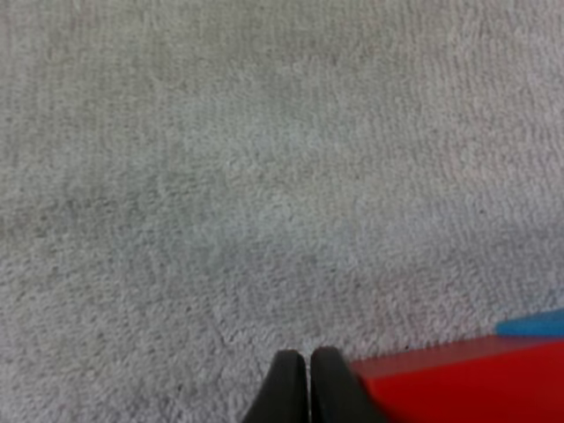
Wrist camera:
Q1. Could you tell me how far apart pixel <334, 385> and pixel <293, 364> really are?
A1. 1.0 centimeters

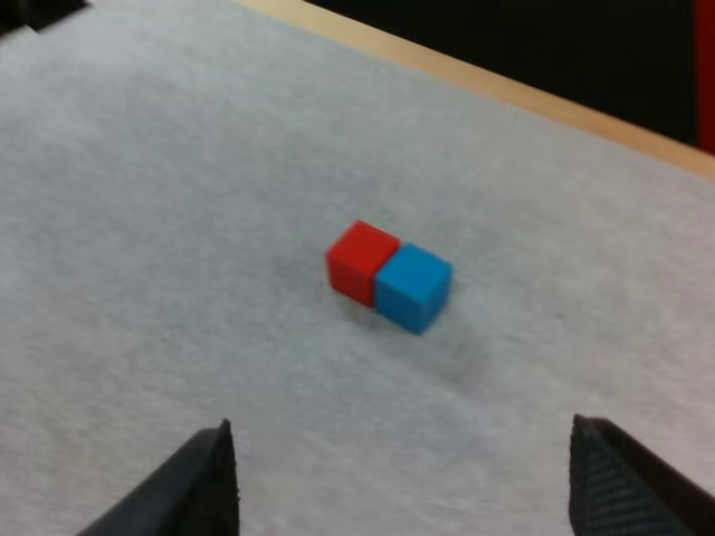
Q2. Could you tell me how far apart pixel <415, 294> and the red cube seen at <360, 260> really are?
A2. 4.7 centimeters

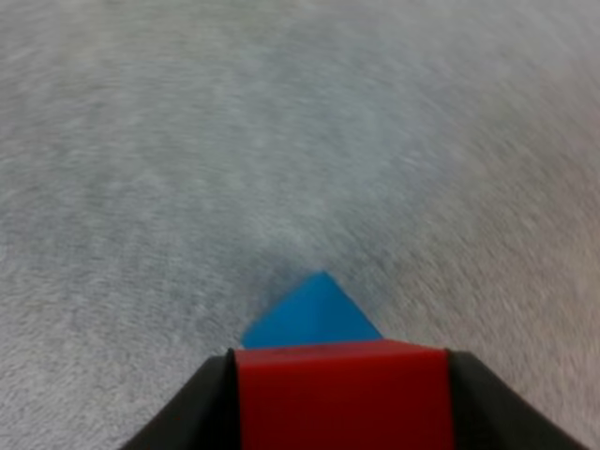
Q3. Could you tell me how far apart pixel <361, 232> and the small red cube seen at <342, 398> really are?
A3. 15.2 centimeters

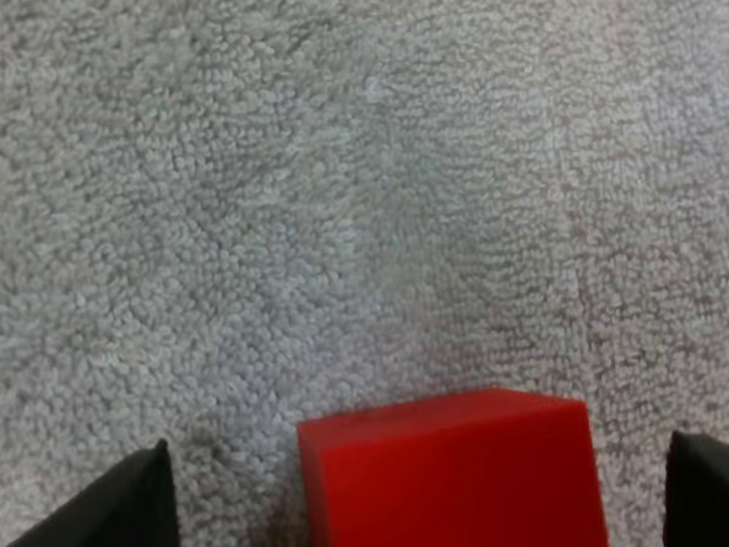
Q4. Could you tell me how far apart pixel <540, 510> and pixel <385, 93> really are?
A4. 8.0 centimeters

